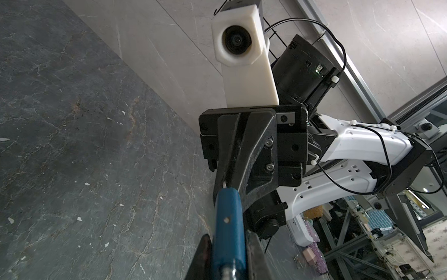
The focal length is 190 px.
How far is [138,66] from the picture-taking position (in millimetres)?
633

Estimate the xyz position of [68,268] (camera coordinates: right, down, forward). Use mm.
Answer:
(-173, 134, 221)

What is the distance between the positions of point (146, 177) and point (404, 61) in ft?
2.537

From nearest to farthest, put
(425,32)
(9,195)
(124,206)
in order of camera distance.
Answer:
1. (9,195)
2. (124,206)
3. (425,32)

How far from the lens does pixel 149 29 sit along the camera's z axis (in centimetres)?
59.2

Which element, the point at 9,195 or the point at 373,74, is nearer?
the point at 9,195

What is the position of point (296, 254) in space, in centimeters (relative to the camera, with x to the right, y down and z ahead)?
(25.3, 36.5, 65.1)

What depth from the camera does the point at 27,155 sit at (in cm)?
25.8

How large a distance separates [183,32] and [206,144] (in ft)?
1.676

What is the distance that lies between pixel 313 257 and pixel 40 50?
91.8 centimetres

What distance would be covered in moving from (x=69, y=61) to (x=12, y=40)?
83mm

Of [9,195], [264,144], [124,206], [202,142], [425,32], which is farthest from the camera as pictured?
[425,32]

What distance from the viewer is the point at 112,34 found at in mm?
602

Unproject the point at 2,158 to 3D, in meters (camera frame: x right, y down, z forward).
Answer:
(-0.263, 0.021, 0.238)

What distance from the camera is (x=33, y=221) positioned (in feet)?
0.734

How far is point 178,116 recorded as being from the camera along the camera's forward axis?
2.043 feet

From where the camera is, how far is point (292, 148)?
6.81 inches

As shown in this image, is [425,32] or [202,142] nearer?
[202,142]

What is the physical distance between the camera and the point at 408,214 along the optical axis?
1.728ft

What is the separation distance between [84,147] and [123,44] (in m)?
0.422

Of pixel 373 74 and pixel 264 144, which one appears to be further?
pixel 373 74

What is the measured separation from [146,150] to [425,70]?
0.827 m

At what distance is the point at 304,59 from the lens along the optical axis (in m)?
0.207
